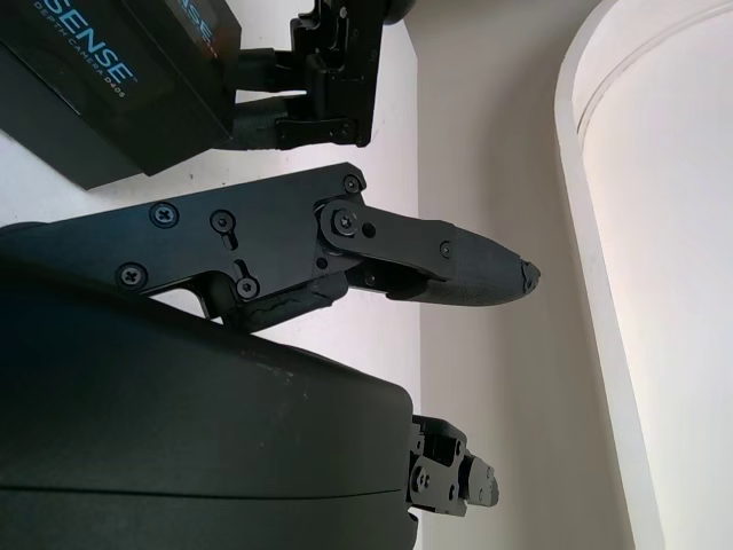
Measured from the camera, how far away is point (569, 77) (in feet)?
2.31

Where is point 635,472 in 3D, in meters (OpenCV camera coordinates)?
(0.298, 0.227, 0.513)

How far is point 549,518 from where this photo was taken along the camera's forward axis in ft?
2.06

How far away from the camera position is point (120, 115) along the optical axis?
162 mm

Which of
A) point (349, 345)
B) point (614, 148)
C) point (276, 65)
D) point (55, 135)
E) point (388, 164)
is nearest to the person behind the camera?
point (55, 135)

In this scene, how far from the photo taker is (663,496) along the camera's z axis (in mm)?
600

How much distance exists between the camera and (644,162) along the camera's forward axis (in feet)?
2.44

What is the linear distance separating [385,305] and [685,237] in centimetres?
49.8

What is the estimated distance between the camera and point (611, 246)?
2.381 feet

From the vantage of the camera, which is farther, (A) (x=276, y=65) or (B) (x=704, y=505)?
(B) (x=704, y=505)

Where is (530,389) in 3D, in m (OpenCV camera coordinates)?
(0.237, 0.174, 0.687)

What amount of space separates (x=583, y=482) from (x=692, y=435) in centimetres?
16.0

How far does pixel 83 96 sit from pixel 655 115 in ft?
2.83

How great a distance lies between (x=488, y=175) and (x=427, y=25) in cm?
42.4

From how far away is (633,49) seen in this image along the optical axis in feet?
2.59

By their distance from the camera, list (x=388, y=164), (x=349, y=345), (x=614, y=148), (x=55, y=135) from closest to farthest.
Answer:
(x=55, y=135) → (x=349, y=345) → (x=388, y=164) → (x=614, y=148)

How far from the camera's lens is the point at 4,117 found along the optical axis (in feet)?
0.52

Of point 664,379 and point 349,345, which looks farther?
point 664,379

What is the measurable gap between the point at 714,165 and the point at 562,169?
10.16 inches

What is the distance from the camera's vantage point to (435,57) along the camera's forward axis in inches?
38.24

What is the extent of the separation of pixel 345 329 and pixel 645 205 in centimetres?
57.4

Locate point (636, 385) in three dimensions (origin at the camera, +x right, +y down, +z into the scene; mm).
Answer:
(380, 161, 652)
